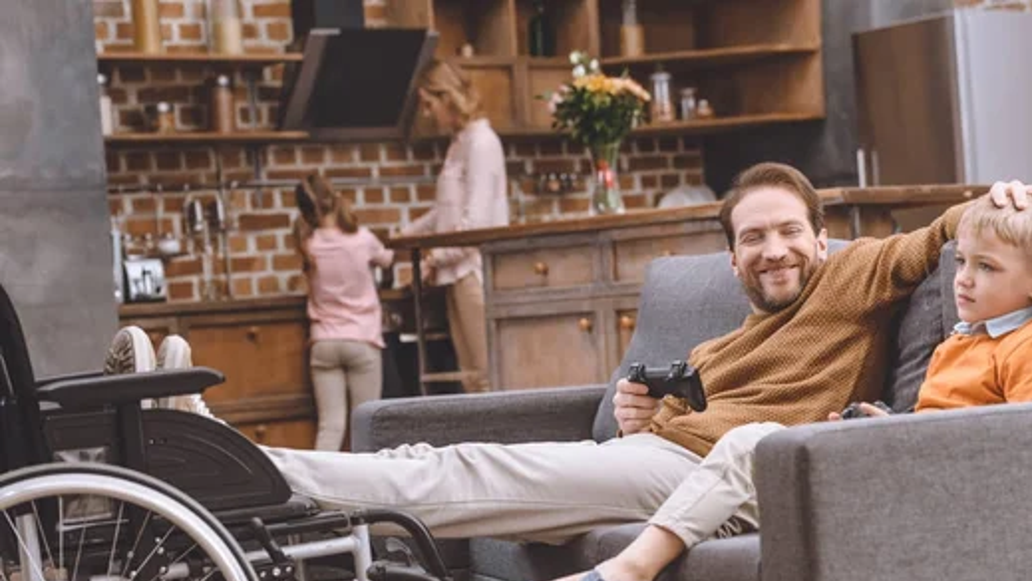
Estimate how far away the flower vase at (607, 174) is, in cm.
673.8
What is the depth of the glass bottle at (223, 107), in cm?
739.1
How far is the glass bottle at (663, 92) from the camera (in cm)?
810.9
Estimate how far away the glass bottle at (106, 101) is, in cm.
728.9
